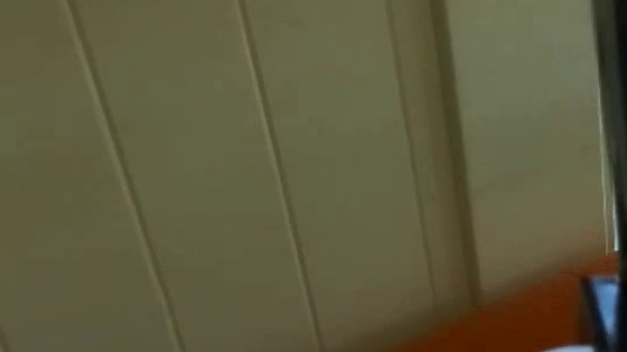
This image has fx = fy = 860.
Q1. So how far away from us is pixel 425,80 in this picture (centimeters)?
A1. 54.7 cm

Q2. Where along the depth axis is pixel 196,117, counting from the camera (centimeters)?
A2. 50.1 cm

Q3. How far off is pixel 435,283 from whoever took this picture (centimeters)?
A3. 59.9 cm

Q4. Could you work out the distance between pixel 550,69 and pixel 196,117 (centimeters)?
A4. 23.2 cm

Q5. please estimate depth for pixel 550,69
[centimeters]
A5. 56.5 cm

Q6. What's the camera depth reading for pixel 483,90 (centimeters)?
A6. 55.5 cm

